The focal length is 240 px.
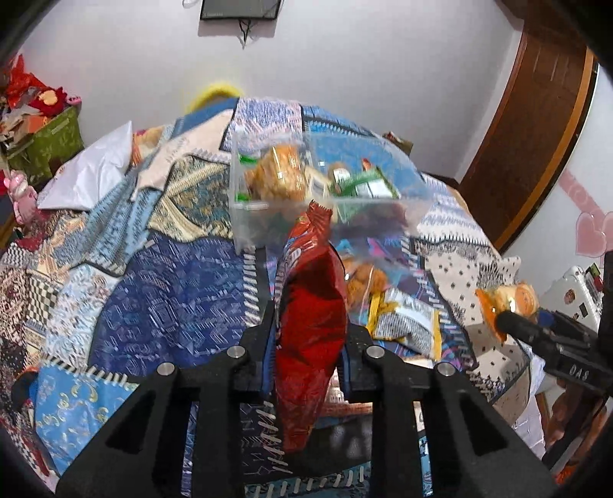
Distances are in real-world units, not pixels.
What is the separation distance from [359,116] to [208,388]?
1639mm

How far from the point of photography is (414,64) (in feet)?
3.534

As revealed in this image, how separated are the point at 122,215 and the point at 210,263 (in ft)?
0.678

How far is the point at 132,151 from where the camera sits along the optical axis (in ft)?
1.860

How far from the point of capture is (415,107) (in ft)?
4.402

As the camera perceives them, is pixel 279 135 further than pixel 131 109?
No

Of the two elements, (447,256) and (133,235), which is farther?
(447,256)

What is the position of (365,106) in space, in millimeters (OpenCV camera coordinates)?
(384, -921, 1314)

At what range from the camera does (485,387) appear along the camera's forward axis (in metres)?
0.156

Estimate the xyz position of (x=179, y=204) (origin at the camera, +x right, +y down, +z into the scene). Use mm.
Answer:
(-190, -63, 311)

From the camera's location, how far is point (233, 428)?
0.047 m

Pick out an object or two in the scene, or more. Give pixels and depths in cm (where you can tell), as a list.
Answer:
- clear plastic box (326, 188)
- red snack bag (310, 318): 8.2 cm
- bed (172, 276): 22.3 cm
- rice cracker pack (509, 302)

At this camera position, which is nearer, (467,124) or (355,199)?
(355,199)

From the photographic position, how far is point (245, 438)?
123 mm

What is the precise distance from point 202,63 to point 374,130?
47.36 inches

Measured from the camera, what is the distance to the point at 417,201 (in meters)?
0.264

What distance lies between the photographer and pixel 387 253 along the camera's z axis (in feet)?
0.941

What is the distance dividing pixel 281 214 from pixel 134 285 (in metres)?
0.186
